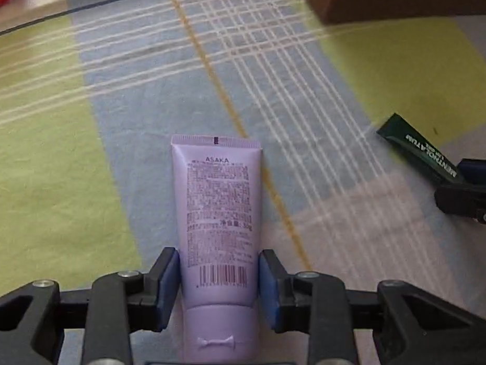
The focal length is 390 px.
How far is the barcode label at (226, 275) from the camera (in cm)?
14.1
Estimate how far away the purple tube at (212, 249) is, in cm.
15.4
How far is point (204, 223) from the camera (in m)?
0.150
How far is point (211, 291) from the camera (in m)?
0.136
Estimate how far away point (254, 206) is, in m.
0.161
